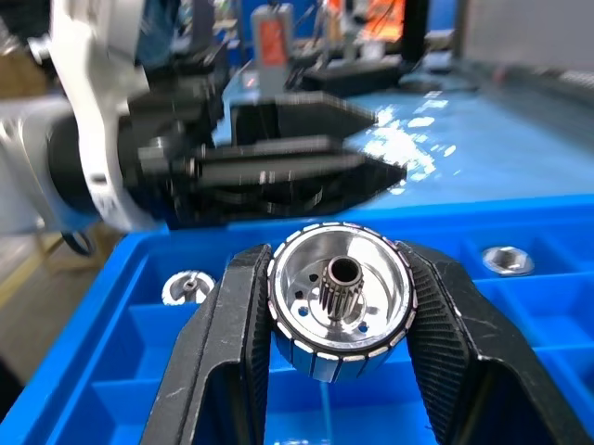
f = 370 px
1. In three-dimensional space, how far apart are point 46,143 and the metal roller at 341,312? No need to be exact.
133 mm
2. Depth-wise, which is further back, point 130,249 or the metal roller at 341,312?
point 130,249
3. whats closer to the camera point 391,278 or point 46,143
point 391,278
4. Point 174,198 or point 225,309: which one is nearer the camera?
point 225,309
5. I need to know: is point 114,314 over 98 mm from the camera?
yes
6. Let me know the depth of point 53,391. No need to be exact.
150 mm
7. How much is the distance from point 114,314 to point 225,309? No need to be exact.
159 mm
8. How far apart are point 53,391 and point 391,278 in real space, point to point? No need to be exact.
150 mm
